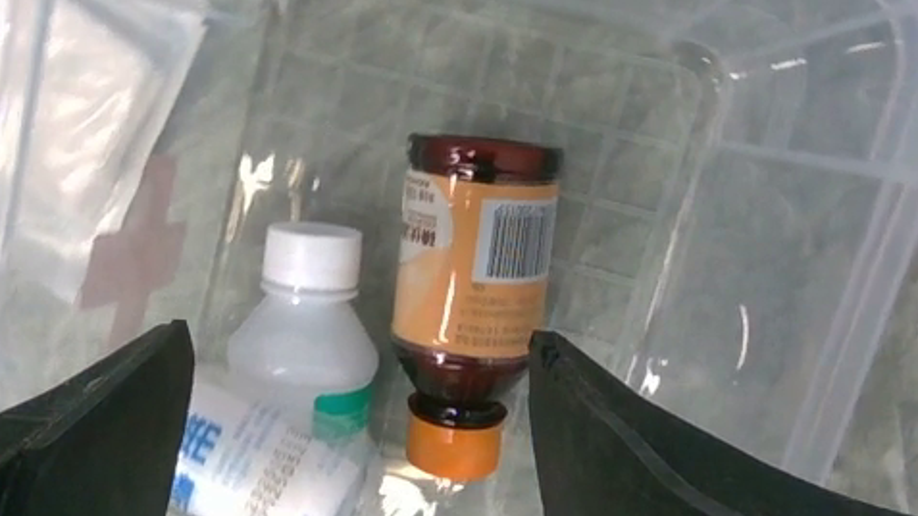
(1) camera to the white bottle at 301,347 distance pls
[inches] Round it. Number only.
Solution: 10
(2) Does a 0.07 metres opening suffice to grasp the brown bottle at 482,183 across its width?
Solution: yes
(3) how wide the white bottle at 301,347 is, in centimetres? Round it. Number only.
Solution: 4
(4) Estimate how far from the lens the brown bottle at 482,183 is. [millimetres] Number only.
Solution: 226
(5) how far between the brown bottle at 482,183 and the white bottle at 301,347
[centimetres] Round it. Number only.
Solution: 7
